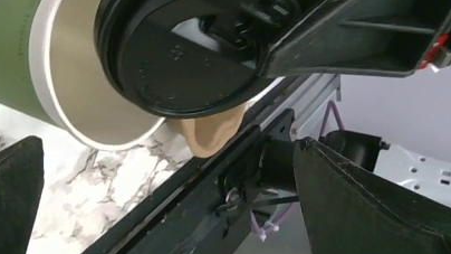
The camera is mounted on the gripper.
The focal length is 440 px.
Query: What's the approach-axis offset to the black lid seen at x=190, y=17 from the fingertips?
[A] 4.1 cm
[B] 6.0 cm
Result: [A] 4.1 cm
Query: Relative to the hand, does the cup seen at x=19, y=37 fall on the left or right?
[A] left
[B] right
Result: [A] left
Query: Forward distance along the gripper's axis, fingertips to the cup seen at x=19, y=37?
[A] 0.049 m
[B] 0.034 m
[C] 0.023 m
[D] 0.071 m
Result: [A] 0.049 m
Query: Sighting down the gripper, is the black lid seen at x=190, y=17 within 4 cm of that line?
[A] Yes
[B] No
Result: [A] Yes
